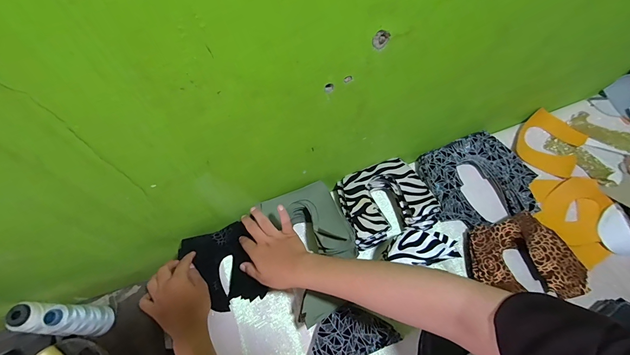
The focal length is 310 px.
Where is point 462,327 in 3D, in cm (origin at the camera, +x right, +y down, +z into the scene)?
(15.2, 15.4, 31.9)

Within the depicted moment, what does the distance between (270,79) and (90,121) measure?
181 millimetres

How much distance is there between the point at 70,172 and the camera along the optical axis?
0.349m

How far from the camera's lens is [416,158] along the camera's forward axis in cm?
64.0

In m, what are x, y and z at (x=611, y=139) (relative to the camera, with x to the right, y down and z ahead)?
(0.623, -0.079, 0.652)

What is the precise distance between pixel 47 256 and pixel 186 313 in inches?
10.72

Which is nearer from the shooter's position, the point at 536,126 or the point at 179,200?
the point at 179,200

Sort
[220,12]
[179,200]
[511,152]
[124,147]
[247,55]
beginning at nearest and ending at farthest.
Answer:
[220,12] < [247,55] < [124,147] < [179,200] < [511,152]

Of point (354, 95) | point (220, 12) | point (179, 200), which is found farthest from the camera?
point (179, 200)

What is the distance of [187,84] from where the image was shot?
304 millimetres

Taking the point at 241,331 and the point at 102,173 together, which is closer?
the point at 102,173

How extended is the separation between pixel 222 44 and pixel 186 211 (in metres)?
0.314

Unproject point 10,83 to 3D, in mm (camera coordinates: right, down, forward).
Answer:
(-243, -74, 247)

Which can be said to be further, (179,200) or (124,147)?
(179,200)

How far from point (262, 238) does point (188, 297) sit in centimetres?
13.2

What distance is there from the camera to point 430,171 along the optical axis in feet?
1.996

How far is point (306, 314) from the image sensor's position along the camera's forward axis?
0.470 m

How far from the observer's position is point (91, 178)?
1.203 feet

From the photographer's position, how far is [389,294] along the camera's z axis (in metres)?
0.360

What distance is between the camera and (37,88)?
257 millimetres

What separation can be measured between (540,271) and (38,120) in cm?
70.0

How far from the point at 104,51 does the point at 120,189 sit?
0.669 ft

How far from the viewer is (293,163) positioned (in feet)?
1.645
